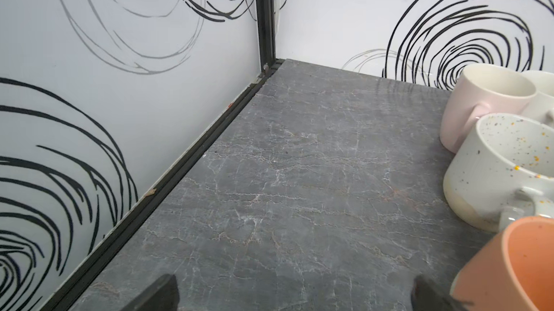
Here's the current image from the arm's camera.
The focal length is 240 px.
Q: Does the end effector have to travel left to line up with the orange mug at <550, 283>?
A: no
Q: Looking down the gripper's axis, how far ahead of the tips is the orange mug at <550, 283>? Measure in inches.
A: 2.3 in
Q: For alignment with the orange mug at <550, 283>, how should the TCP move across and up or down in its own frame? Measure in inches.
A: right by 7.8 in; down by 3.3 in
